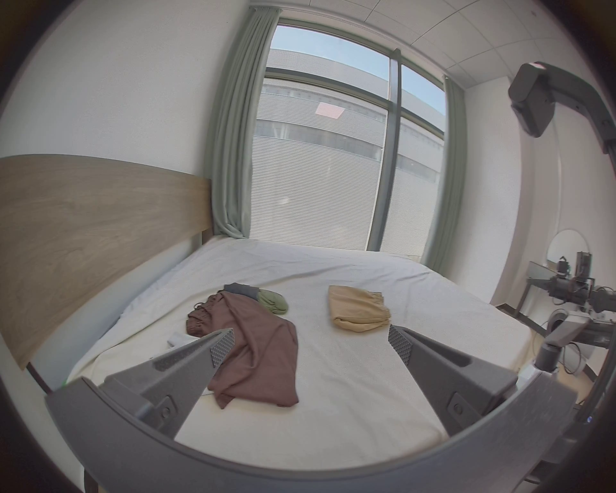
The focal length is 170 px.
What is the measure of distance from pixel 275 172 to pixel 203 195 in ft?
2.190

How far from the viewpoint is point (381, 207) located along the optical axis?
1628 mm

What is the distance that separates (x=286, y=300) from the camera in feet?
2.126

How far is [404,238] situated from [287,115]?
5.819 feet

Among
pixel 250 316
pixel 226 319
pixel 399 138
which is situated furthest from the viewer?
pixel 399 138

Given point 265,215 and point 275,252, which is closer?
point 275,252

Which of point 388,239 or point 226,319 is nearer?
point 226,319

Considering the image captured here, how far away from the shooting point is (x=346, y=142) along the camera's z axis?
1.466 metres

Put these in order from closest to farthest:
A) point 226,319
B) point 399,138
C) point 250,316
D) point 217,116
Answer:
point 226,319, point 250,316, point 217,116, point 399,138

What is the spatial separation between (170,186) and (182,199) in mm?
132

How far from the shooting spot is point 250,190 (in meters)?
1.318

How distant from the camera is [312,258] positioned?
1.175 meters

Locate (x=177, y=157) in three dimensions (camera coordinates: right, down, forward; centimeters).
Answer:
(-76.3, -52.0, 74.1)

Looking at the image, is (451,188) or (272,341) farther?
(451,188)

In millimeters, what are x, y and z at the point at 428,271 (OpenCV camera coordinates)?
(1081, 221, 1282)

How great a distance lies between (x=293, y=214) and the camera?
61.80 inches

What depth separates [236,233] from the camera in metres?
1.345

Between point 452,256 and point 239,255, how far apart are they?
2360 millimetres

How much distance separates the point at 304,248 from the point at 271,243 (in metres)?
0.286

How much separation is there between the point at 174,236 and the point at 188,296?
42.8 cm

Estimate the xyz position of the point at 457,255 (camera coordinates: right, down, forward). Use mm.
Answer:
(1852, 118, 1613)

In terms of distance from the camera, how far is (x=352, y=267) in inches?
44.08
